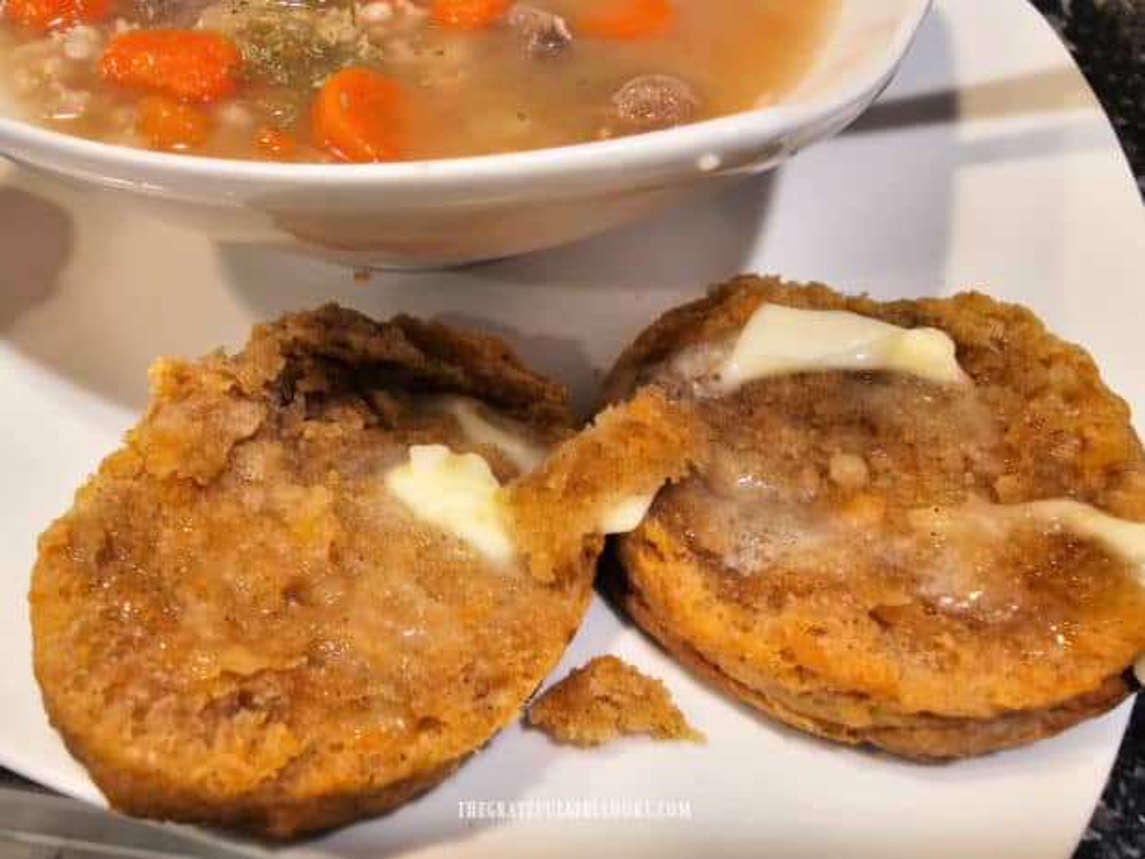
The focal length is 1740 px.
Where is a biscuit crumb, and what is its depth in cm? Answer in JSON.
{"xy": [608, 706], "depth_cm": 23.0}
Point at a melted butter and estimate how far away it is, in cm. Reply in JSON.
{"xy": [835, 346], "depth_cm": 24.9}
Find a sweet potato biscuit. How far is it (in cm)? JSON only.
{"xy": [301, 579], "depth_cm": 22.9}
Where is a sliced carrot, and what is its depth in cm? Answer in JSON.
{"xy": [172, 63], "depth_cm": 27.0}
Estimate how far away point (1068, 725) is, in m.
0.224
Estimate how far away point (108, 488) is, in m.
0.232
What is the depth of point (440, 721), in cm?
22.1
